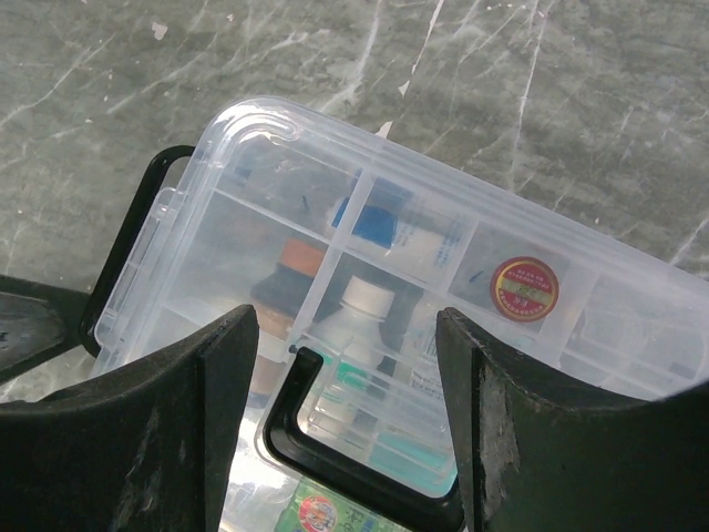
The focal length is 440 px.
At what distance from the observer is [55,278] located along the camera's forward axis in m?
0.312

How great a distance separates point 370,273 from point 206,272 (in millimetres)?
63

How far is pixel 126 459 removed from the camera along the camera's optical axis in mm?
68

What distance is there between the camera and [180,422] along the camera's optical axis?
0.088 m

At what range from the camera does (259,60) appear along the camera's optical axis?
0.299 metres

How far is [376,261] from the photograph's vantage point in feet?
0.522

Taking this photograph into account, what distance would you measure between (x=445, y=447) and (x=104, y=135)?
30.9 centimetres

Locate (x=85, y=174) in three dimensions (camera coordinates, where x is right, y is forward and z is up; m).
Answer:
(-0.200, 0.311, 0.064)

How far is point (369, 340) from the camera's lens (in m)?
0.158

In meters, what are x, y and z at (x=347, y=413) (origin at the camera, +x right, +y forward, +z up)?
(-0.006, 0.157, -0.054)

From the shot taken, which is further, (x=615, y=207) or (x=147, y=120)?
(x=147, y=120)

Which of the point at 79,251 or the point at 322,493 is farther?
the point at 79,251

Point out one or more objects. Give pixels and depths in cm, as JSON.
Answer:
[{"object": "small white bottle", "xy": [366, 297], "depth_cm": 15.9}]

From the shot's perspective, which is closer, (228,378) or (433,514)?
(228,378)

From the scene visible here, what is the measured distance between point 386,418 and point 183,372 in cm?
8.6

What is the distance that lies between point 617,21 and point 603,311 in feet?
0.738

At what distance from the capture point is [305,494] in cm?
16.4

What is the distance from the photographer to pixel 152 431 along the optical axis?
0.250 ft
